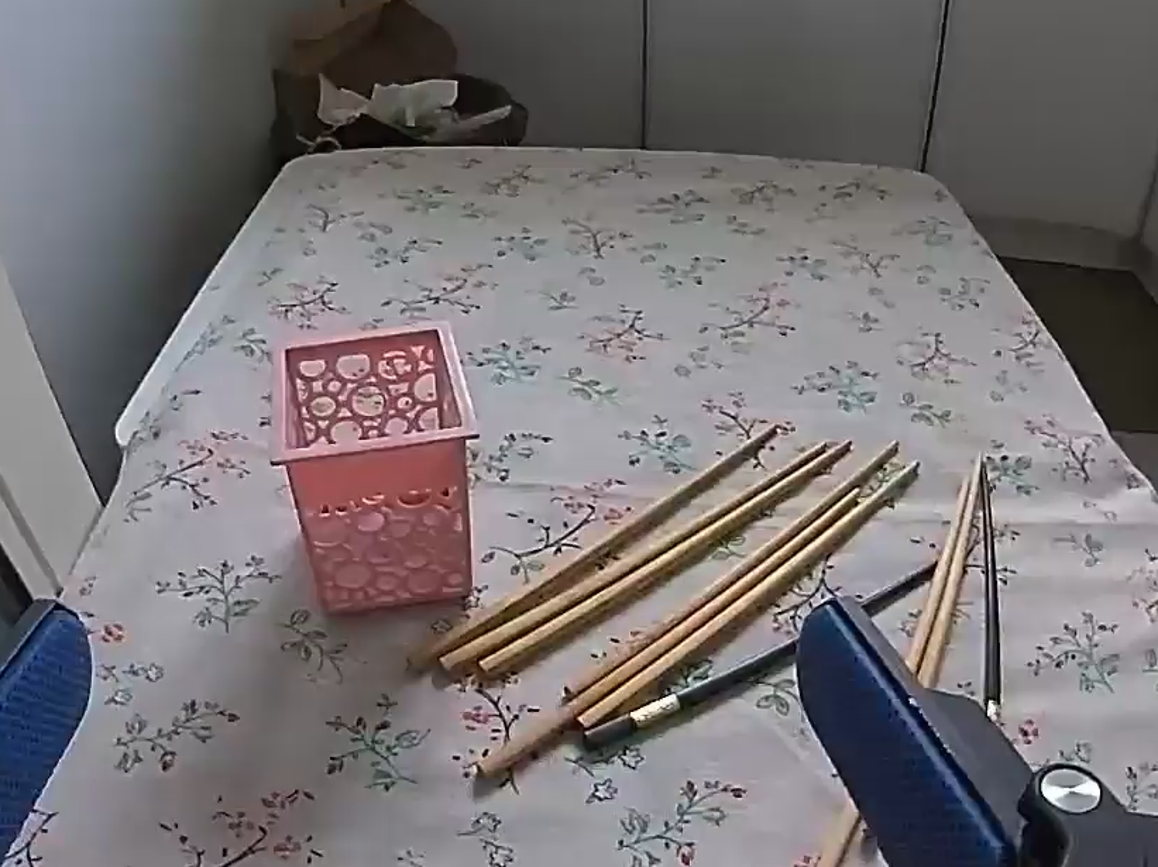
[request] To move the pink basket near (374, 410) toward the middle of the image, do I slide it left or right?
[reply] right
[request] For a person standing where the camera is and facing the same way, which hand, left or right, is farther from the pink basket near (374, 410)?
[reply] right
